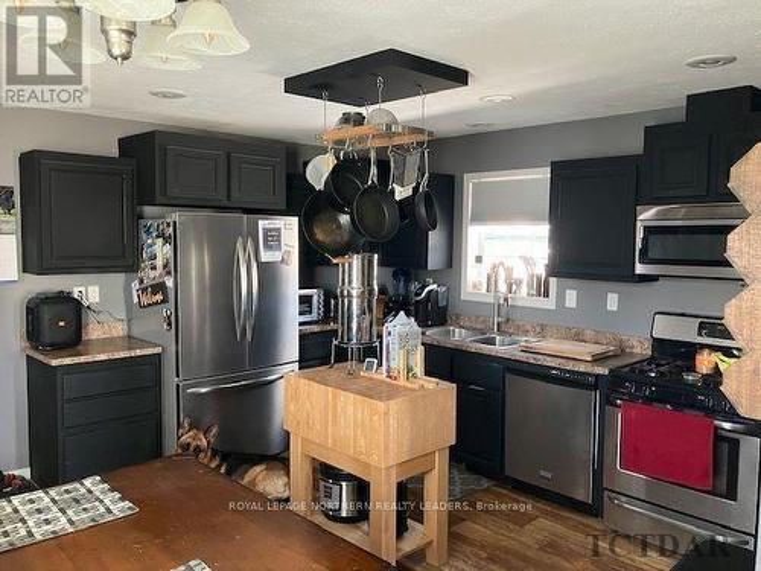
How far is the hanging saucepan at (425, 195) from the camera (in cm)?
285.9
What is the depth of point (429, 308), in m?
4.719
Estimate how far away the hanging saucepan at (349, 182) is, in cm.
289.5
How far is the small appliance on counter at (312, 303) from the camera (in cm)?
461.7
